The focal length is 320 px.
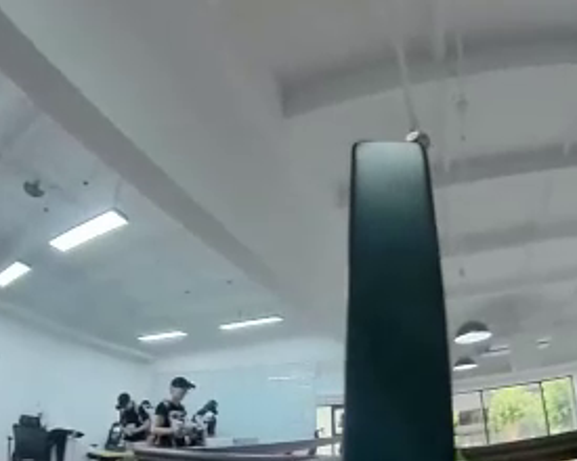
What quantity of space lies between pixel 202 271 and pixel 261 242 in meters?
2.634

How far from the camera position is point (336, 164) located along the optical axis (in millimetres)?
3220

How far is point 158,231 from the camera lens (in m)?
3.792

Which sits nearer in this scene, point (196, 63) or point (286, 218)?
point (196, 63)

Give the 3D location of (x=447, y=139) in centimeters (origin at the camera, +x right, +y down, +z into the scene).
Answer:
(150.2, -95.2, 283.4)

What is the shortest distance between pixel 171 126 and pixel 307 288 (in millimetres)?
1663

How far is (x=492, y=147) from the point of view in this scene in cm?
281.1

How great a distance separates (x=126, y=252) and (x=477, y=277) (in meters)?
5.201

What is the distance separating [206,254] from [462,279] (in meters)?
3.877

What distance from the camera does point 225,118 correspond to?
200.3 centimetres

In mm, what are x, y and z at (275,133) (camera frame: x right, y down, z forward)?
(-116, -796, 2639)

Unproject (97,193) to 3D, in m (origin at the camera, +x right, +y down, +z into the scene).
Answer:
(-2.118, -0.455, 3.476)

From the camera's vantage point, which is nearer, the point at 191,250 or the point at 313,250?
the point at 313,250

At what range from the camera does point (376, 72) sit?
241.3 centimetres

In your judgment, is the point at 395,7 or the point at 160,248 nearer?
the point at 395,7

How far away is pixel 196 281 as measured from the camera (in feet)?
15.535

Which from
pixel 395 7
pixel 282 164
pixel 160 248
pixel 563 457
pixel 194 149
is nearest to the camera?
pixel 563 457

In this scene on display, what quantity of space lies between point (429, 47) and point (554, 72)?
1.104 m

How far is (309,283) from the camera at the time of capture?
9.016 feet

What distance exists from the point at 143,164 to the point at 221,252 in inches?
30.16

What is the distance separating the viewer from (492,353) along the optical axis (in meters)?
4.907

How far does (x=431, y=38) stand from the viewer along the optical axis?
6.954 feet

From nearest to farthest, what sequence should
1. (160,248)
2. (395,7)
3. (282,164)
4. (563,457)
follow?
(563,457), (395,7), (282,164), (160,248)
